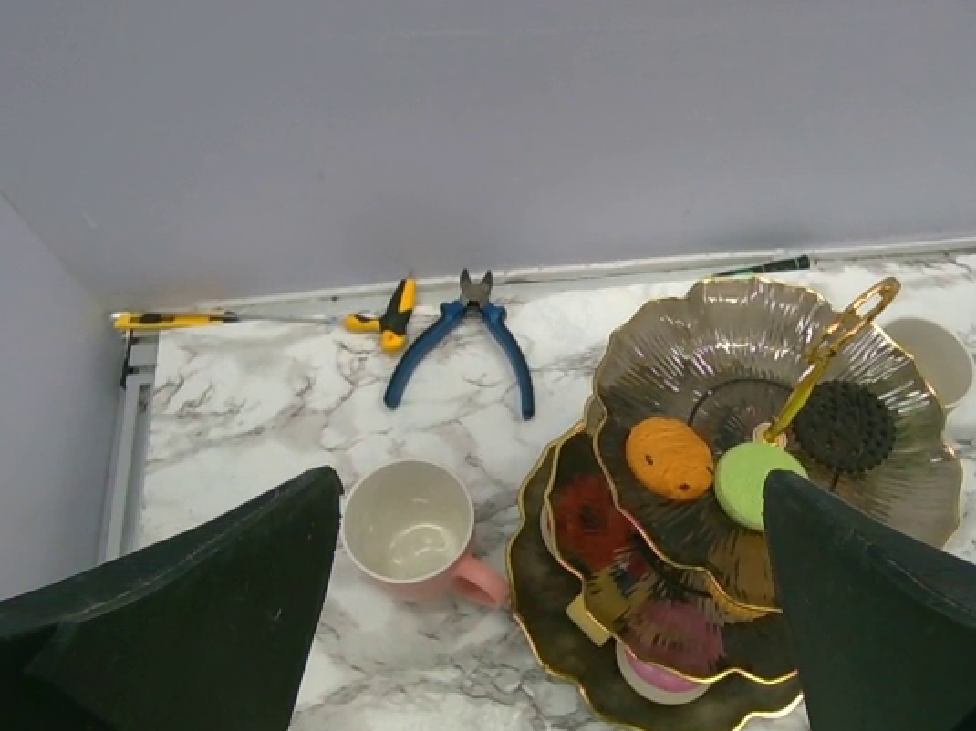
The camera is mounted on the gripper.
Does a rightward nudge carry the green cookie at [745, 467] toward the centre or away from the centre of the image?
Away from the centre.
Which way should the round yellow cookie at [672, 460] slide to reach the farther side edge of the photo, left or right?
Left.
